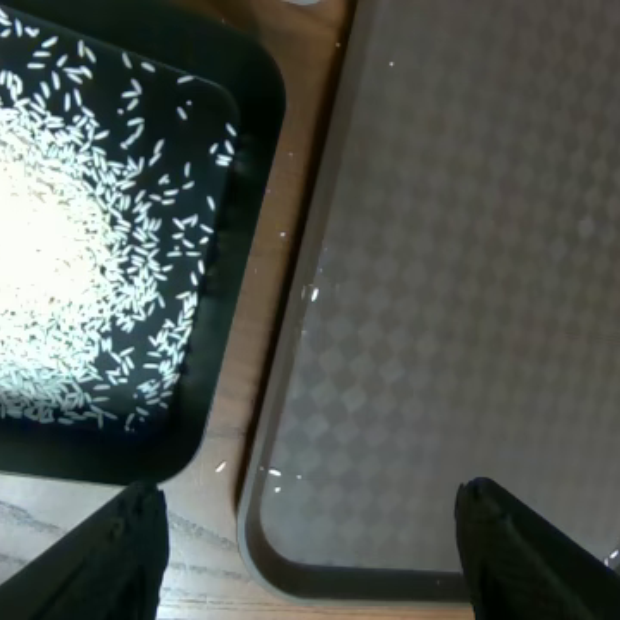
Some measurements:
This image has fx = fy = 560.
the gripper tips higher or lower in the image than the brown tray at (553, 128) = lower
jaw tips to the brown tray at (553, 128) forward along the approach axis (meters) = 0.259
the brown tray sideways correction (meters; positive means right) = +0.140
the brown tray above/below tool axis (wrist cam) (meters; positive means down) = -0.026
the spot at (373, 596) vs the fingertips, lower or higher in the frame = lower
